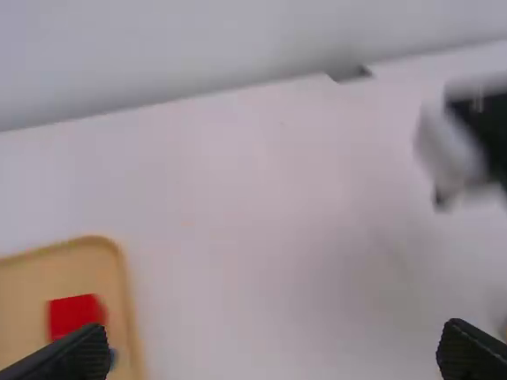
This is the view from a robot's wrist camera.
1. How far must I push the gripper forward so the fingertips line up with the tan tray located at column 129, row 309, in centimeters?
roughly 14.3 centimeters
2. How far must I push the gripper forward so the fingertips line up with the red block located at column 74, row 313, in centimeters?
roughly 11.7 centimeters
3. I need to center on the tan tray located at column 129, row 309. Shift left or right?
left
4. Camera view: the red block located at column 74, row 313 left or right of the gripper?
left
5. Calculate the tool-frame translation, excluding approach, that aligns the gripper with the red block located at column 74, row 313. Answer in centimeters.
left: 14.1 centimeters, down: 9.6 centimeters
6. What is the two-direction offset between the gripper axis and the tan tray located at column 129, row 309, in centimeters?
left: 11.6 centimeters, down: 11.6 centimeters
